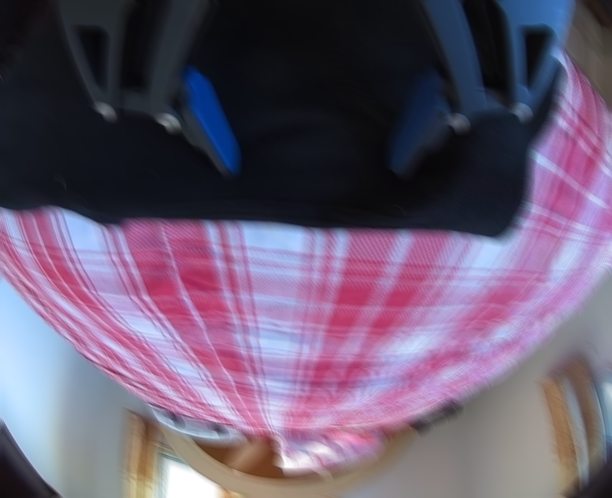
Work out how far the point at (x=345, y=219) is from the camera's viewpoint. Roughly 113 millimeters.
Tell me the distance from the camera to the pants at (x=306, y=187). Around 108 millimeters.
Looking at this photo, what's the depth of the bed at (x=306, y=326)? I'd say 223 millimeters.
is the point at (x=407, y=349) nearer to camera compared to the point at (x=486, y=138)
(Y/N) N.
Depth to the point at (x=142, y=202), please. The camera is 105 millimeters from the point at (x=142, y=202).
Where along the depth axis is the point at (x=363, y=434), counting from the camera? It's about 917 millimeters away.
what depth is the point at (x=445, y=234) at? 143 millimeters.
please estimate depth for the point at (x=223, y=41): Maybe 72 millimeters.
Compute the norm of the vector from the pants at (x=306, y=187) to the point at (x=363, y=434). It comes to 1273 millimeters.
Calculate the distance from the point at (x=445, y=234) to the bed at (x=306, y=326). Looks like 147 millimeters.
